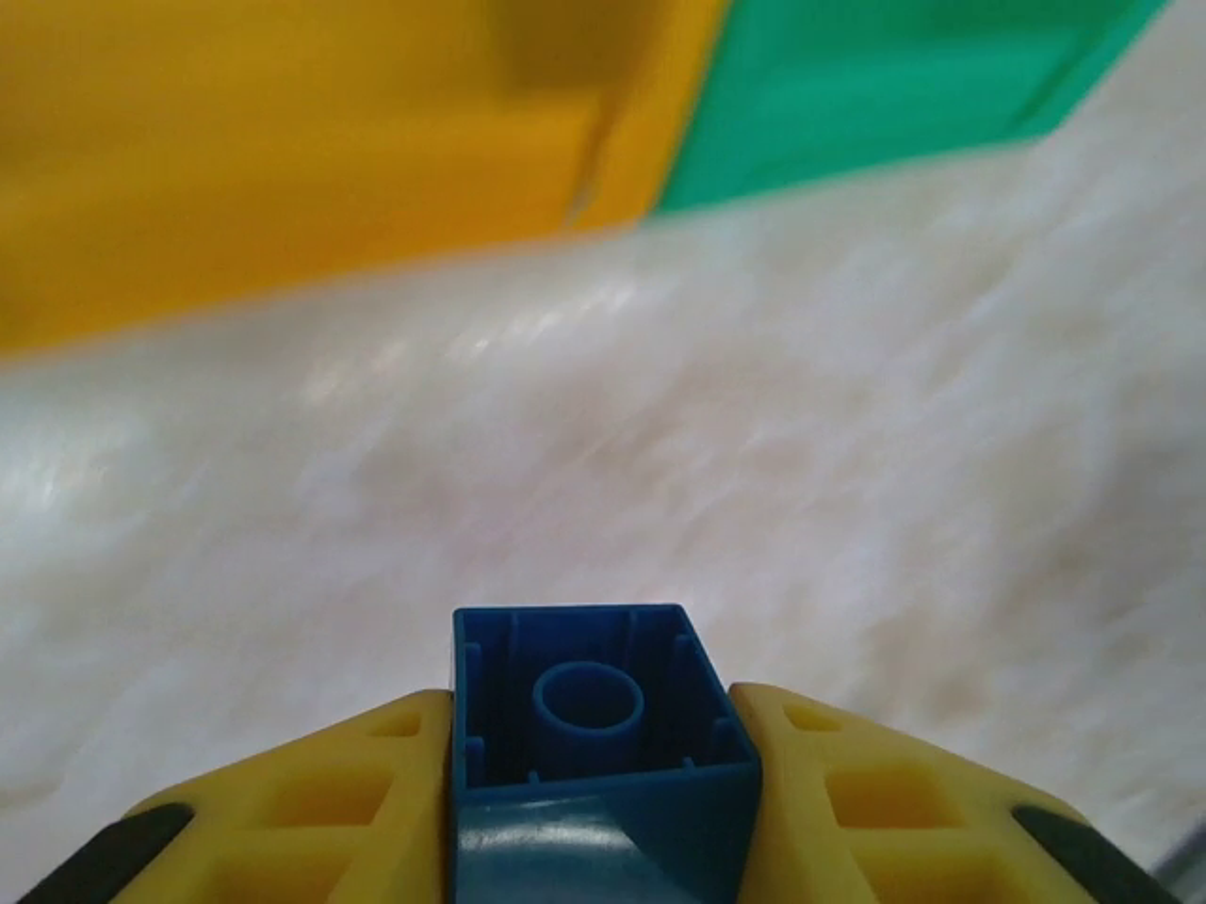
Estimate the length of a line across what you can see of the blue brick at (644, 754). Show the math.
Real span ~ 3.1 cm
Endpoints: (453, 754), (756, 754)
Apparent span = 756 - 453 = 303 px
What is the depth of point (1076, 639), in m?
0.278
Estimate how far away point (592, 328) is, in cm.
17.6
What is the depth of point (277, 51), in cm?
13.5
